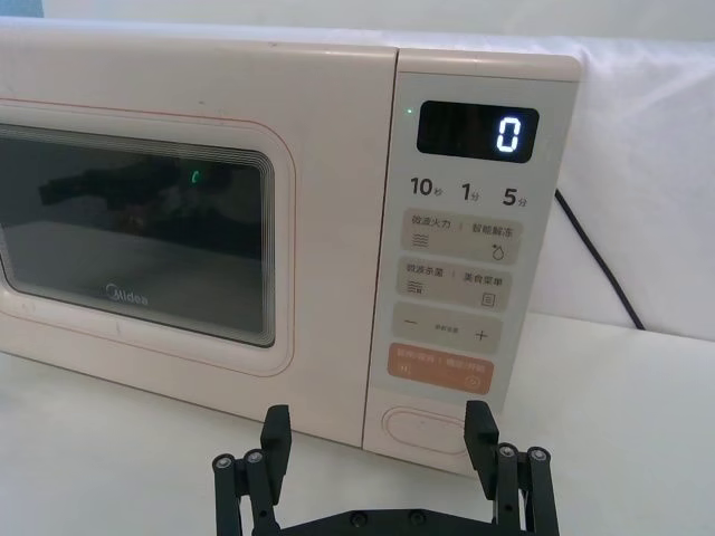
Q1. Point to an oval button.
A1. (427, 424)

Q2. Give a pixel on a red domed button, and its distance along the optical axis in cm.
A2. I can't answer that: there isn't a red domed button in the photo.

